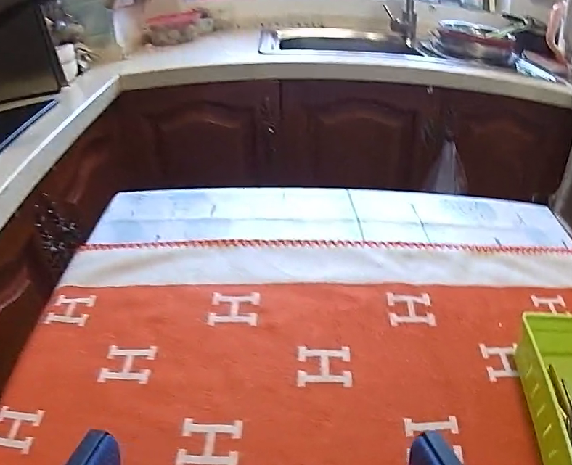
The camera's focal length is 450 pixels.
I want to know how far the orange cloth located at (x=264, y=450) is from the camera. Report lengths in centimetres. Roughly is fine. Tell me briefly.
The estimated depth of the orange cloth located at (x=264, y=450) from the camera is 30 centimetres.
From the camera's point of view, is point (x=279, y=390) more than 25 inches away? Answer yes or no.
no
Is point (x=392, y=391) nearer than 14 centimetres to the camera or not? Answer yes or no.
no
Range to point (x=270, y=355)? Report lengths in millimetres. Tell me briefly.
The estimated depth of point (x=270, y=355) from the camera is 380 millimetres.
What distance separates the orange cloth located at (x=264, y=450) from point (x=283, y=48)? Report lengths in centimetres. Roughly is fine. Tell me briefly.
From the orange cloth located at (x=264, y=450) to point (x=283, y=48) it is 102 centimetres.
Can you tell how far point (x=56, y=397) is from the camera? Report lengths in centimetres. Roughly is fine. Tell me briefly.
From the lens, point (x=56, y=397) is about 33 centimetres away.
